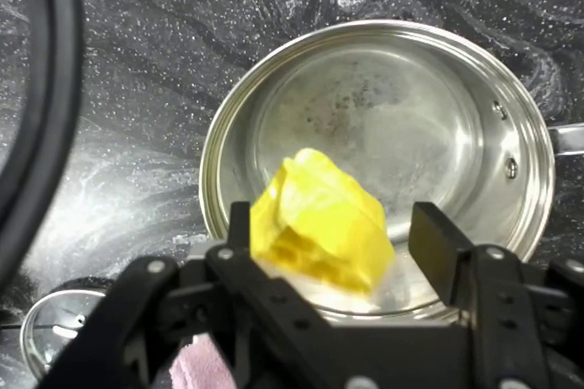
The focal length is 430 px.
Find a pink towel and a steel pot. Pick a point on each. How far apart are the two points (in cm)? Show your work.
Pink towel: at (198, 370), depth ≈ 33.0 cm
Steel pot: at (381, 92), depth ≈ 29.6 cm
Gap in the image plane ≈ 24.3 cm
Depth gap = 33.0 − 29.6 = 3.4 cm
Total distance = √(gap in the image plane² + depth gap²) = √(24.3² + 3.4²) = 24.5 cm
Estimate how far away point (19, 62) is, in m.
0.34
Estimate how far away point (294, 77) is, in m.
0.30
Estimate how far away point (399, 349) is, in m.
0.09
